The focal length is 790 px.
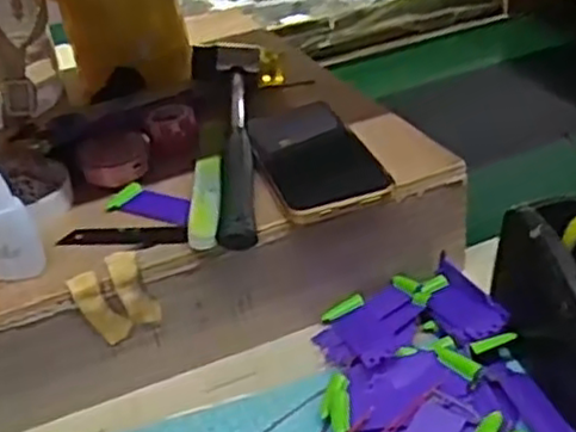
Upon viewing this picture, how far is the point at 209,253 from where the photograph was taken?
0.475 metres

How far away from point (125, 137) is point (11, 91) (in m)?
0.112

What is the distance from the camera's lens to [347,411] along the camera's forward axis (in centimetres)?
45.8

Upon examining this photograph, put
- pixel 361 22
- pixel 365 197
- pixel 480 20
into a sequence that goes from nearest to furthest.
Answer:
pixel 365 197
pixel 361 22
pixel 480 20

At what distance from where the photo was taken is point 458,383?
45.8cm

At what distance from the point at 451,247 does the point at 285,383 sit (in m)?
0.160

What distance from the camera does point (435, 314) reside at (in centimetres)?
52.6

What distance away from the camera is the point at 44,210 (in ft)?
1.702

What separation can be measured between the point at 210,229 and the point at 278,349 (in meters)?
0.109

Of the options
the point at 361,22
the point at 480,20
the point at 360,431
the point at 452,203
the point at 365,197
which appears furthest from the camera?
the point at 480,20

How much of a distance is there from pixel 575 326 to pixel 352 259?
6.38 inches

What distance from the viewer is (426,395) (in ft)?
1.482

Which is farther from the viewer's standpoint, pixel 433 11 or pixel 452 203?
pixel 433 11

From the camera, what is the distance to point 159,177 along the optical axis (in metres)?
0.547

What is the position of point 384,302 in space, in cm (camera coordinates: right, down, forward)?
(6.6, 5.9, 54.1)

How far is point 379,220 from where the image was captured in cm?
53.6

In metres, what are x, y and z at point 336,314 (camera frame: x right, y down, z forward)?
(0.034, 0.068, 0.547)

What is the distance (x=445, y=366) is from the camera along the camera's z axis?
1.556ft

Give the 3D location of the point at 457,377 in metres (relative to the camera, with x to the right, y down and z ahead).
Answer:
(0.098, 0.094, 0.462)

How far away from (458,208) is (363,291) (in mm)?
90

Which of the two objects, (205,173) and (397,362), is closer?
(397,362)

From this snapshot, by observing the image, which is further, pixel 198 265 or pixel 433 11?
pixel 433 11

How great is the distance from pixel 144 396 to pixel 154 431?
0.109 feet
